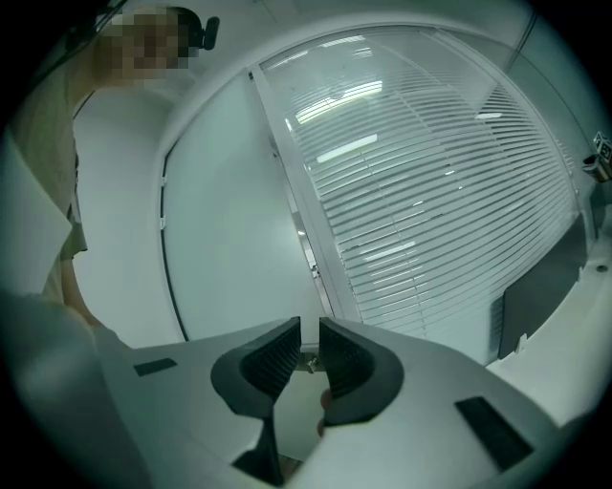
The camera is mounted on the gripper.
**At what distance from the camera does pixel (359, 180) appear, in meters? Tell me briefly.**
Measured from the camera, pixel (359, 180) is 0.32 meters away.

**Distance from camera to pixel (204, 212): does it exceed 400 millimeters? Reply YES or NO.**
YES

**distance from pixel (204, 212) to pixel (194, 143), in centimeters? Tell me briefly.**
A straight line from pixel (204, 212) to pixel (194, 143) would be 48 centimeters long.

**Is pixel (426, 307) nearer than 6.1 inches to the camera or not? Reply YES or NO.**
NO

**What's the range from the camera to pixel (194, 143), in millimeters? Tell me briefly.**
Looking through the camera, pixel (194, 143) is about 568 millimeters away.

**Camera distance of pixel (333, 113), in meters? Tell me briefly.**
The camera is separated from pixel (333, 113) by 0.34 meters.

